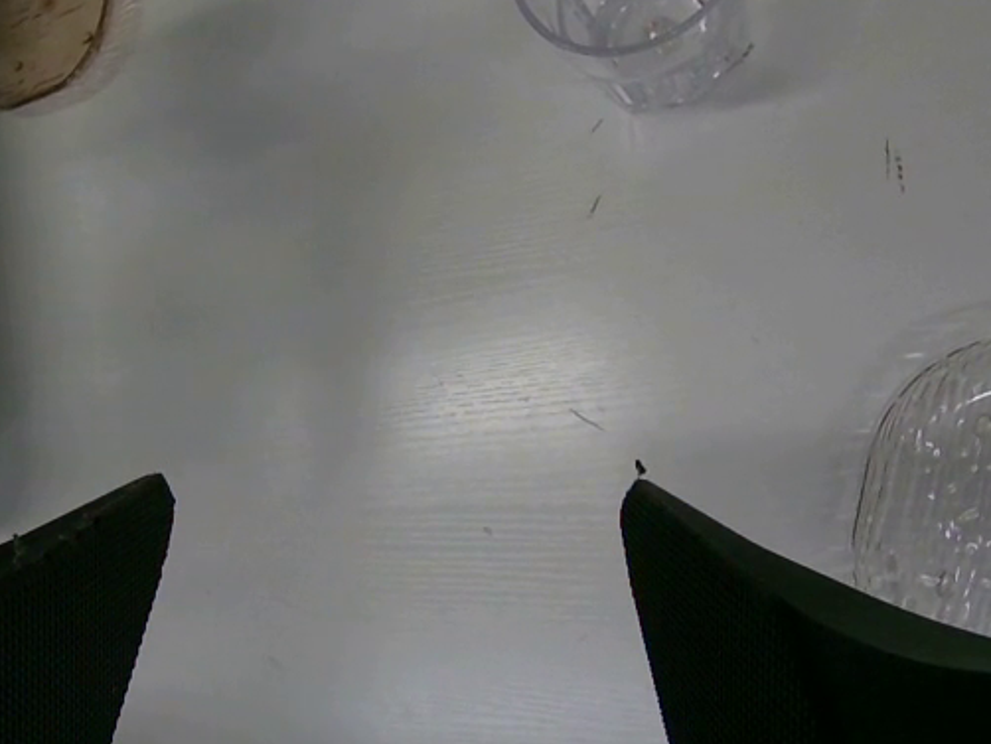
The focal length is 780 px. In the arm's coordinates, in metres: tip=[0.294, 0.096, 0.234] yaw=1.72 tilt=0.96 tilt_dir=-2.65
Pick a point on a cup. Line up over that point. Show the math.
Cup: at (634, 6)
Spot straight below the gripper: (626, 443)
Gap right in the image ≈ 0.006 m
Gap up in the image ≈ 0.194 m
Image right, in the arm's axes = (cos(yaw), sin(yaw)) = (cos(1.72), sin(1.72)) = (-0.149, 0.989)
Image up, in the arm's axes = (-sin(yaw), cos(yaw)) = (-0.989, -0.149)
Move = gap right × image right + gap up × image up = 0.006 × (-0.149, 0.989) + 0.194 × (-0.989, -0.149) = (-0.193, -0.023) m
New position = tip + move = (0.294, 0.096) + (-0.193, -0.023) = (0.101, 0.073) m
Distance to move = √((-0.193)² + (-0.023)²) = 0.194 m
Lined up before moving (within 0.02 m)? 0.194 ≥ 0.02, so no
